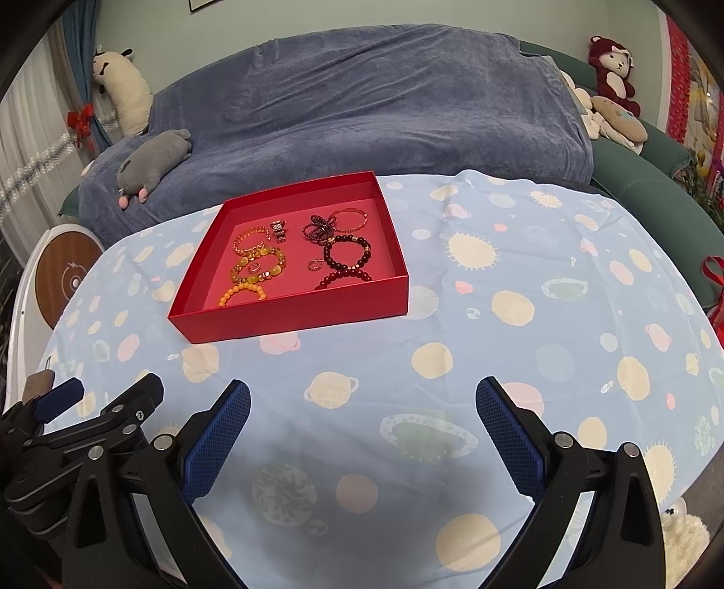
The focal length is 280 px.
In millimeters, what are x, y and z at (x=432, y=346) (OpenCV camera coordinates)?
(60, 36, 238)

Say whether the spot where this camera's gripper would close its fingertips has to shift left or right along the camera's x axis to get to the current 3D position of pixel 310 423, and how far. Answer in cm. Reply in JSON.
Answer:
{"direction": "left", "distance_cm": 4.3}

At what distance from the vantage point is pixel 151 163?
2.696 ft

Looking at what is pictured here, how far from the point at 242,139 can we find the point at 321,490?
1.361 meters

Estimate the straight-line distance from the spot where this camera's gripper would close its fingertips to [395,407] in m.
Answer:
0.092

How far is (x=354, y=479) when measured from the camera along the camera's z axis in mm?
174

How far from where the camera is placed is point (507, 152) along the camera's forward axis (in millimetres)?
779

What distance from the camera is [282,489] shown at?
17.0 cm

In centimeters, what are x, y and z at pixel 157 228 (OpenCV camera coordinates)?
(-47.4, -17.6, 49.9)

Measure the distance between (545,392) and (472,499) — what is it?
0.107 m

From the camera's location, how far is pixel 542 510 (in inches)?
1.58

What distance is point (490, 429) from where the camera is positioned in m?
0.095

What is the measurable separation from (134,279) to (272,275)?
295 mm

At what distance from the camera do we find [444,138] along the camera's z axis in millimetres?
786

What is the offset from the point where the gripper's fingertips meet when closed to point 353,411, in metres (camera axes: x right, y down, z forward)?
(-0.009, 0.047, 0.080)

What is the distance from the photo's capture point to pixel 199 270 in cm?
30.4

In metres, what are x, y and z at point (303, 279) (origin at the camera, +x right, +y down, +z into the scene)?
(-0.069, -0.029, 0.315)

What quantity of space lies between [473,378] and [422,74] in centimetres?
127.7

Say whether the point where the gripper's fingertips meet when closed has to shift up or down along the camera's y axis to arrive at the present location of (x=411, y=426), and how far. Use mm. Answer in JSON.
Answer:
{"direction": "down", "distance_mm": 54}

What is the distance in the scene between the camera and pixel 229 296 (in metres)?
0.307

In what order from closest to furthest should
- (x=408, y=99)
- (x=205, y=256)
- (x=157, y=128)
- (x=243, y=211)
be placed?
(x=205, y=256) < (x=243, y=211) < (x=408, y=99) < (x=157, y=128)

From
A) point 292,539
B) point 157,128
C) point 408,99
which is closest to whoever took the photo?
point 292,539

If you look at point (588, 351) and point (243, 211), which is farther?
point (243, 211)

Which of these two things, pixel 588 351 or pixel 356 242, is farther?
pixel 356 242

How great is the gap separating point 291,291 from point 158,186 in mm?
1056

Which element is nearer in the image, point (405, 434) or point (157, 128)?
point (405, 434)

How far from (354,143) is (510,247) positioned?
688 millimetres
